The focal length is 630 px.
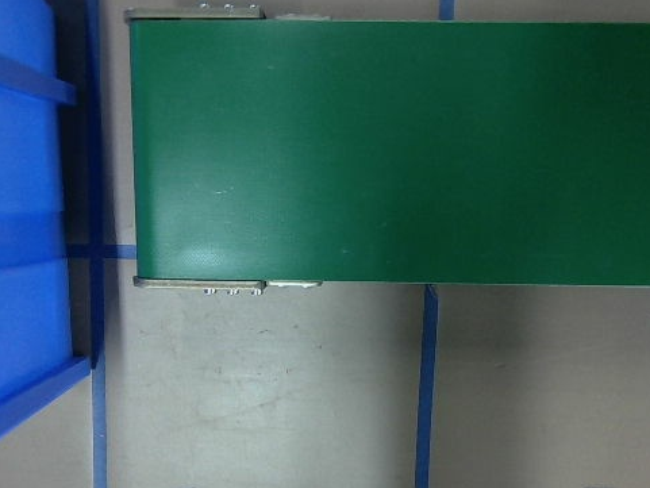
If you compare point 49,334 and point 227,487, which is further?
point 227,487

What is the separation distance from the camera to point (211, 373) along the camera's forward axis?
0.455 meters

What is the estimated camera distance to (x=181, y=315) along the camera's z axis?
45.2cm

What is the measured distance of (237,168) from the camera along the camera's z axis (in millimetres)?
373

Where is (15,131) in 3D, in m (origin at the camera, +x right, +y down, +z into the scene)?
(-0.182, -0.066, 0.380)

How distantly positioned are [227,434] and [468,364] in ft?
0.601

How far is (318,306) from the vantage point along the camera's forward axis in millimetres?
446

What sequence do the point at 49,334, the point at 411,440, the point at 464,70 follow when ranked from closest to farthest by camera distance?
the point at 464,70
the point at 49,334
the point at 411,440

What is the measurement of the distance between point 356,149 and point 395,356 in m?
0.159

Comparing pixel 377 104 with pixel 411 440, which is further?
pixel 411 440

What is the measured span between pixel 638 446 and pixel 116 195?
41.6 centimetres

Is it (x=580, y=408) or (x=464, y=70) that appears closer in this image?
(x=464, y=70)

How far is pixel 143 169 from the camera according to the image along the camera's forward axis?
376 mm

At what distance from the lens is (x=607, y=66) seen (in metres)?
0.358

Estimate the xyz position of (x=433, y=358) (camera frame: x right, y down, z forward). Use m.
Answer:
(0.078, 0.083, 0.445)

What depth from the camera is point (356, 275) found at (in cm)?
37.2

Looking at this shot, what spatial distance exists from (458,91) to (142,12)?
186 millimetres

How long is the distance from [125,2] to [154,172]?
0.141m

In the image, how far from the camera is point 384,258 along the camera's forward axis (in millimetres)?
371

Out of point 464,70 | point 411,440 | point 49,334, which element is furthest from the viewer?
point 411,440

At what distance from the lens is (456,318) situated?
44.1 cm

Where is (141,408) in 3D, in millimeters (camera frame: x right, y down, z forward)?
(-135, 121, 459)

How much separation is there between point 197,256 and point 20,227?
11.0 centimetres
